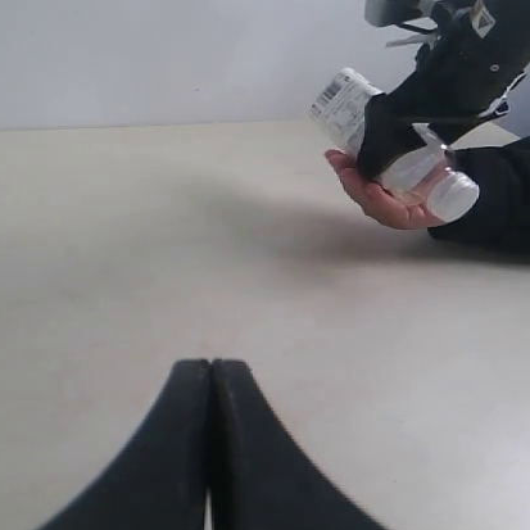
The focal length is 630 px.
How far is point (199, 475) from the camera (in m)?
0.085
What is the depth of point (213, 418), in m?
0.096
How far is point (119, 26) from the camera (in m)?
0.658
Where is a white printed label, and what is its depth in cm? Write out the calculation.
Location: (338, 109)
Edges: (328, 136), (370, 84)
Size in pixels = √((370 - 328)² + (136 - 84)²) = 67 px
True size ≈ 5.5 cm
Depth = focal length × true size / size in pixels = 630 × 5.5 / 67 = 51.7 cm
